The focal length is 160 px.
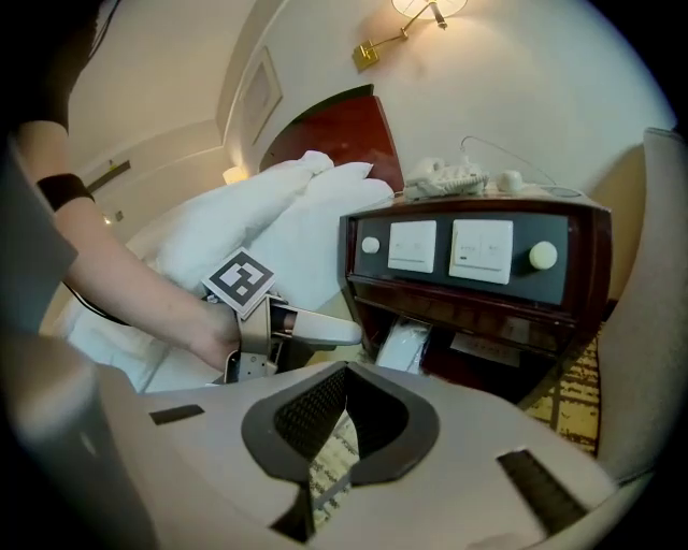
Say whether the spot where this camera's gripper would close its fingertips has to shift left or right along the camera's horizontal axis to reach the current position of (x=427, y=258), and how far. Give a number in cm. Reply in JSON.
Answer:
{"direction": "right", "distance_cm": 14.4}

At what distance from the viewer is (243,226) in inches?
10.42

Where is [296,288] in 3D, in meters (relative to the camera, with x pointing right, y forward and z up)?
(-0.117, 0.382, -0.025)

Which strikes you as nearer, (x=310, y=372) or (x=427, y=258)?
(x=310, y=372)

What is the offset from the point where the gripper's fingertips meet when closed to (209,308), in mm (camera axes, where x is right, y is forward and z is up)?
(-141, 39, 20)

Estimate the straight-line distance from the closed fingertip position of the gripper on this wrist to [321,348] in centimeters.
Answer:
10.5

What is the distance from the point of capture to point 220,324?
0.14 meters

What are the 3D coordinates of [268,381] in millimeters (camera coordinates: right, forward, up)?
(-38, 68, -51)

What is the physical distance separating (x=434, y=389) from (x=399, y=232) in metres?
0.27

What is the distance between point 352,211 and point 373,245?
202 millimetres

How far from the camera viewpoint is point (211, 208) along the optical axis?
0.812ft

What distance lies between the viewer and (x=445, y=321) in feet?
0.85

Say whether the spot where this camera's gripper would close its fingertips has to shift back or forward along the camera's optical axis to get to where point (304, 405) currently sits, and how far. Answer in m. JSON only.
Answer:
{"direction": "back", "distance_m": 0.045}

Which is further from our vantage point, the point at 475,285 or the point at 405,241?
the point at 405,241

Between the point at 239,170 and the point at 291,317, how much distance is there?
8.040 ft

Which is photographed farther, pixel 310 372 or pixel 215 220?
pixel 215 220

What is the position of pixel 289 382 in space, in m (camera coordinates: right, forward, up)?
(-0.027, 0.069, -0.051)

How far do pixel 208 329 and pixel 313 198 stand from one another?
0.38 metres

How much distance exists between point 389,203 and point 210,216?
377 millimetres

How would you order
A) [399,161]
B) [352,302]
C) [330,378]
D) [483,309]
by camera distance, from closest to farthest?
[330,378]
[483,309]
[352,302]
[399,161]

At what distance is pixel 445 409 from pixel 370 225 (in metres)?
0.34

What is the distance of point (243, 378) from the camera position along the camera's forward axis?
0.444 feet

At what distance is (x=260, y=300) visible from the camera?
158mm

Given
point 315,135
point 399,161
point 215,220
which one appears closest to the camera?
point 215,220

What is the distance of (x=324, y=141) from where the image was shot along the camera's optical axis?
749 millimetres

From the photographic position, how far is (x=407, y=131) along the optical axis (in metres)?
0.50

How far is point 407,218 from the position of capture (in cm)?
27.7
